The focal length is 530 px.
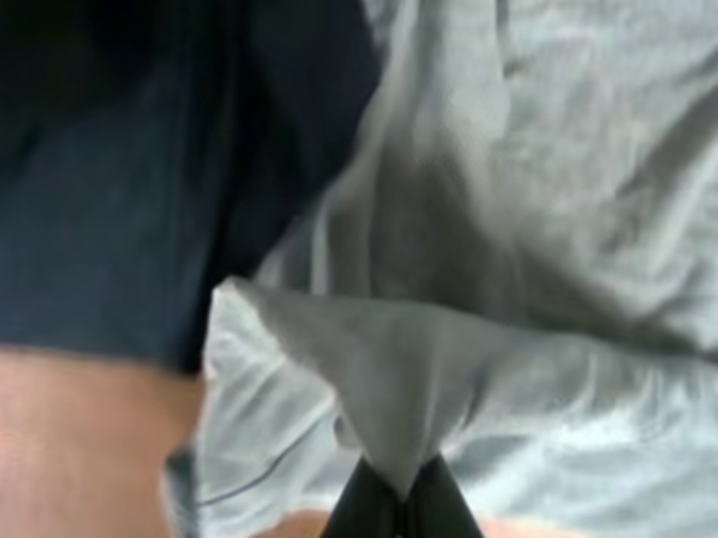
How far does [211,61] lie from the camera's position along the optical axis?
0.16 metres

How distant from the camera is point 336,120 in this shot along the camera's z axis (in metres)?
0.19

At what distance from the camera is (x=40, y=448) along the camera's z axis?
0.745ft

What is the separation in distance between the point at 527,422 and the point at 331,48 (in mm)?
161

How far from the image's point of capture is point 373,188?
0.674ft

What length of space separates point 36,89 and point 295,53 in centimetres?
7.4

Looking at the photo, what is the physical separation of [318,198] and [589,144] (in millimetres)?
110

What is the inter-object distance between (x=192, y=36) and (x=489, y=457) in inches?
7.60

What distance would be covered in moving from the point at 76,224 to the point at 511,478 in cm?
19.5

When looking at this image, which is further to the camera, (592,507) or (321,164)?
(592,507)

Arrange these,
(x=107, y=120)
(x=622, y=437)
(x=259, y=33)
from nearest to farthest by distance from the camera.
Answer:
(x=107, y=120) < (x=259, y=33) < (x=622, y=437)

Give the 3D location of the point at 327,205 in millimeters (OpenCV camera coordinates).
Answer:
(-11, -24, 202)

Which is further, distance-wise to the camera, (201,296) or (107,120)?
(201,296)

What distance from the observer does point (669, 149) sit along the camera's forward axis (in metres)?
0.20

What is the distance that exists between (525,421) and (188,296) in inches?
5.43

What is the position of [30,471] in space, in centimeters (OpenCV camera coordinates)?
(-13.5, 8.4, 22.9)

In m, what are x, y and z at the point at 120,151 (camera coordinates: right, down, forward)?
(-0.064, -0.032, 0.150)

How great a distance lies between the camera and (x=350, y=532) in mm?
62

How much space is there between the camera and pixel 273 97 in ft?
0.58

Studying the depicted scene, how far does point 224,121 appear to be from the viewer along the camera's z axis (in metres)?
0.16

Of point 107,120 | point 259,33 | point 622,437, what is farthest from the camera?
point 622,437

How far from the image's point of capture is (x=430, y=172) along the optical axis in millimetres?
206

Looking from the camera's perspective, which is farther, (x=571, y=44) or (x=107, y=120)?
(x=571, y=44)
